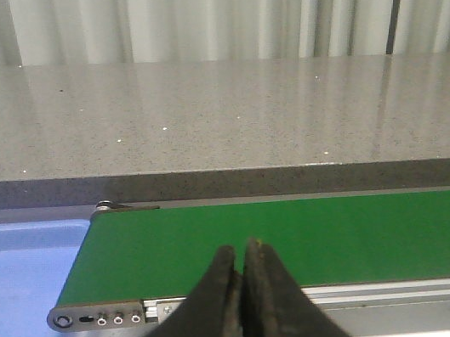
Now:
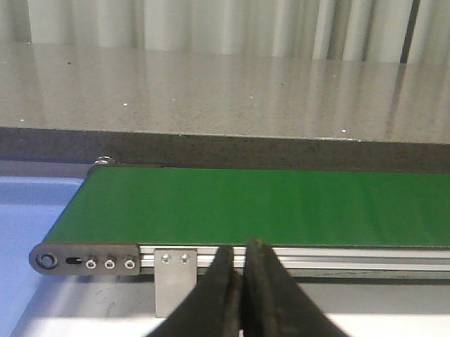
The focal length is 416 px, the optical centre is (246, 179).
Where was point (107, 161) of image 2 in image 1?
[107, 206]
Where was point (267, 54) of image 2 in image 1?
[254, 57]
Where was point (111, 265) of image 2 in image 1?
[120, 320]
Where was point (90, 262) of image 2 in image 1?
[101, 320]
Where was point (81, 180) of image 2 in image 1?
[85, 222]
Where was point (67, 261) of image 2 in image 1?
[81, 319]
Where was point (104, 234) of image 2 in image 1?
[110, 291]
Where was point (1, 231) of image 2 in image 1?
[17, 279]
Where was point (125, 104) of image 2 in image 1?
[119, 141]
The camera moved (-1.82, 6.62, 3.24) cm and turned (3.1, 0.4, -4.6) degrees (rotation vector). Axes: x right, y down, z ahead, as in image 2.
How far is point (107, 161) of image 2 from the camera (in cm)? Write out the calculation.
In image 1: (107, 206)
Lens distortion: small
Corrected for the turn = (107, 206) rotated by (-3.1, -0.4, 4.6) degrees = (101, 217)
Shift in y = 217 - 161 = 56 px
Pixels from centre = 217 - 179 = 38 px
Depth = (focal length × move down - pixels from centre × move ahead) / shift = (416 × 6.62 - 38 × 3.24) / 56 = (2753.92 - 123.12) / 56 = 2630.8 / 56 = 47.0 cm
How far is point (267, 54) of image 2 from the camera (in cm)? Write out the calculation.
In image 1: (254, 57)
Lens distortion: small
Corrected for the turn = (254, 57) rotated by (-3.1, -0.4, 4.6) degrees = (260, 82)
Shift in y = 82 - 54 = 28 px
Pixels from centre = 82 - 179 = -97 px
Depth = (focal length × move down - pixels from centre × move ahead) / shift = (416 × 6.62 - (-97) × 3.24) / 28 = (2753.92 - (-314.28)) / 28 = 3068.2 / 28 = 109.6 cm
